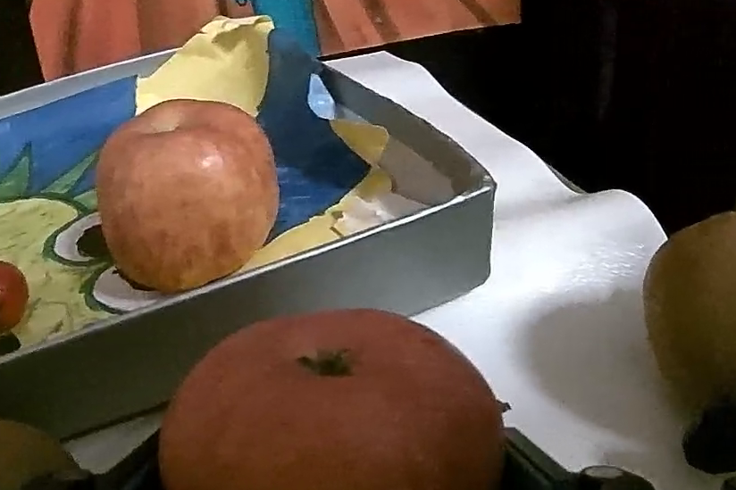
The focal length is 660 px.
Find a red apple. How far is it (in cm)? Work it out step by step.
Pixel: (188, 191)
Endpoints: (99, 208), (276, 179)
Size in pixels = √((276 - 99)² + (208 - 179)²) = 179 px
Actual size ≈ 5.9 cm
Depth = focal length · actual size / size in pixels = 660 · 5.9 / 179 = 21.8 cm
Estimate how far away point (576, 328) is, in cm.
20.3
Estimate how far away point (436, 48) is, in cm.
79.1
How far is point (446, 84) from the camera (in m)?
0.827
